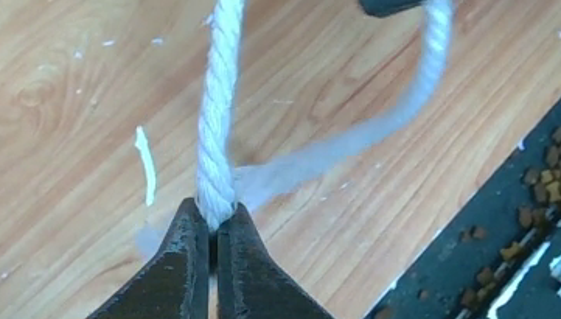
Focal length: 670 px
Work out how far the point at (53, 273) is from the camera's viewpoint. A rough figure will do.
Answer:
11 in
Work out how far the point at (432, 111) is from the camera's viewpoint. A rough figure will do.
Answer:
12 in
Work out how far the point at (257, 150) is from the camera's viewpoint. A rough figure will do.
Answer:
11 in
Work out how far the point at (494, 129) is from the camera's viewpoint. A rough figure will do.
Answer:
12 in
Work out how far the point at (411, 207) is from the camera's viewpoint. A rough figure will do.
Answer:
12 in
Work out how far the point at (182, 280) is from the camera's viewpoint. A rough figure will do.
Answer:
4 in
